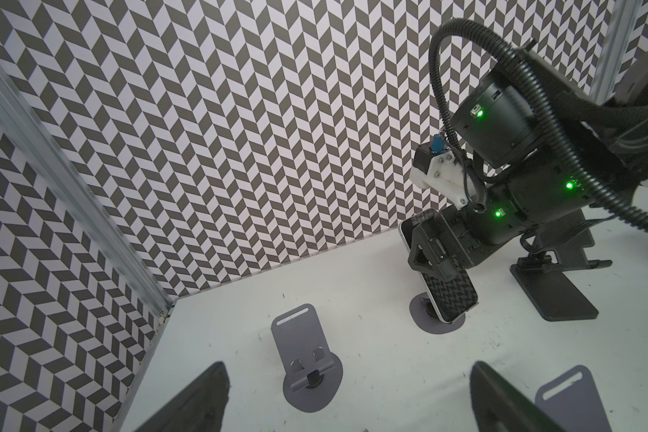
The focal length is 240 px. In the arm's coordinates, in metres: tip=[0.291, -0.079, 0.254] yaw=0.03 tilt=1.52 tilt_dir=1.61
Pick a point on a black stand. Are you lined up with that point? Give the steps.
Black stand: at (550, 295)
Going straight down, the gripper lands: below the image
Error right in the image ~ 0.282 m
Error up in the image ~ 0.220 m
Image right, in the arm's axes = (cos(yaw), sin(yaw)) = (cos(0.03), sin(0.03)) = (1.000, 0.030)
Image up, in the arm's axes = (-sin(yaw), cos(yaw)) = (-0.030, 1.000)
Move = error right * image right + error up * image up = 0.282 * (1.000, 0.030) + 0.220 * (-0.030, 1.000) = (0.275, 0.228) m
Target = tip + move = (0.291, -0.079) + (0.275, 0.228) = (0.566, 0.149) m
Distance to move = sqrt(0.275**2 + 0.228**2) = 0.357 m
Lined up (within 0.02 m)? 0.357 >= 0.02, so no
